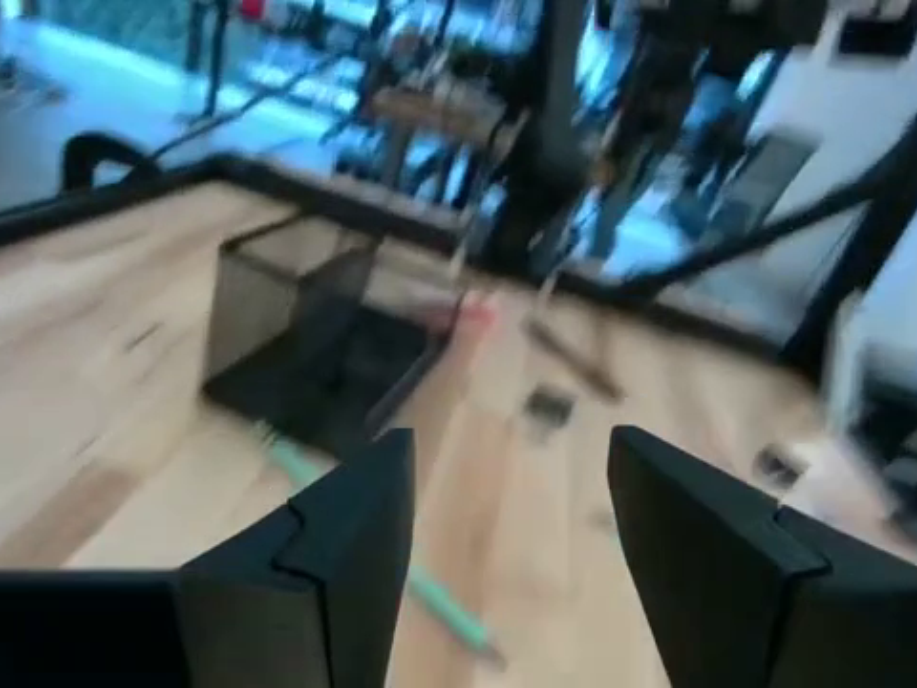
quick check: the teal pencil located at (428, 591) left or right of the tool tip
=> Left.
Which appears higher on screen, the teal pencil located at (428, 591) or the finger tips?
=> In the image, the finger tips appear higher than the teal pencil located at (428, 591).
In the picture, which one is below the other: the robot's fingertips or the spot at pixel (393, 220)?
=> The robot's fingertips appear below the spot at pixel (393, 220) in the picture.
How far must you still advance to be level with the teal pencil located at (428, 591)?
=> Looks like 0.140 meters.
